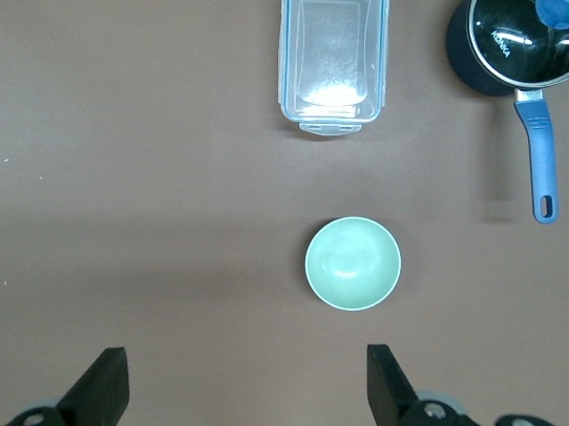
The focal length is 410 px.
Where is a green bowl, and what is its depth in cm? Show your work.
Position in the image: (352, 261)
Opposite edges: (306, 263), (400, 263)
Size in pixels = 400 - 306 = 94 px
Physical size: about 13.5 cm
Distance from the camera = focal length * physical size / size in pixels = 410 * 13.5 / 94 = 58.9 cm
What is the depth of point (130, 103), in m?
0.609
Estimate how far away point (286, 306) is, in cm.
62.9
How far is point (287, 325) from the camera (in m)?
0.631
